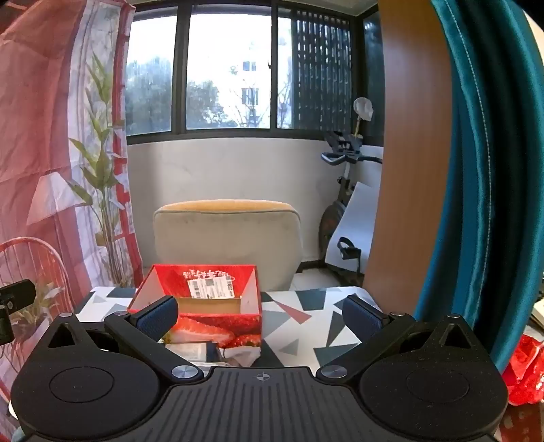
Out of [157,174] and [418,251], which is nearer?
[418,251]

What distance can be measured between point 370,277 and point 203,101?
5.628ft

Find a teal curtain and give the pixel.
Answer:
(493,169)

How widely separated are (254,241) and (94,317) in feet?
1.794

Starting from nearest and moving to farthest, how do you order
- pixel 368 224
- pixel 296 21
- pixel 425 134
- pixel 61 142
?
1. pixel 425 134
2. pixel 61 142
3. pixel 368 224
4. pixel 296 21

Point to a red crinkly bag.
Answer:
(524, 370)

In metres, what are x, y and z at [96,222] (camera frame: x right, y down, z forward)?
(-0.604, -0.057, 0.798)

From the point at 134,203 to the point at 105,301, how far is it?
1.265 meters

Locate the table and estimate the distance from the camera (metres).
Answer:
(306, 326), 0.659 metres

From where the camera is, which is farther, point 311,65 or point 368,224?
point 311,65

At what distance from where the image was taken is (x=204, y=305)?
72.4cm

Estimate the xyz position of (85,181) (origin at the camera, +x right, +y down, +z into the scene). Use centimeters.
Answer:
(-60.0, -19.6, 71.0)

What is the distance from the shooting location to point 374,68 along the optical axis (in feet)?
5.325

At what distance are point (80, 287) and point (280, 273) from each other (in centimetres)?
69.4

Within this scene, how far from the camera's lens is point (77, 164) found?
0.653m

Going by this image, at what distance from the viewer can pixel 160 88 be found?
1.647m

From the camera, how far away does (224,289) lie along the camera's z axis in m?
0.738

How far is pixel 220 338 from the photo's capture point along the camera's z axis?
53.3cm

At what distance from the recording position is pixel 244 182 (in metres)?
1.873

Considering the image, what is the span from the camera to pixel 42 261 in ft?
1.686

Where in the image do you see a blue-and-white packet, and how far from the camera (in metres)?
[218, 354], 0.498 metres
